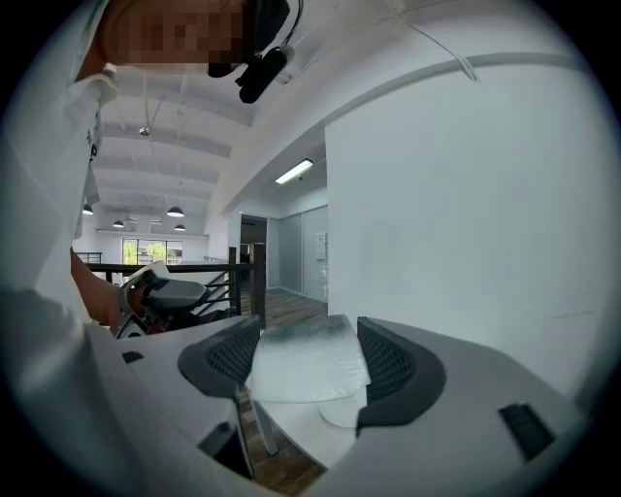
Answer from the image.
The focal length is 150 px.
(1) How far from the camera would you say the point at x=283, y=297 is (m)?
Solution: 4.052
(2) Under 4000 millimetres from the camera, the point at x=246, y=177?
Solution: Yes
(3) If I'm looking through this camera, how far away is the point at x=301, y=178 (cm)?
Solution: 309.1
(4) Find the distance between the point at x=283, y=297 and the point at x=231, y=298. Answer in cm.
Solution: 259.0
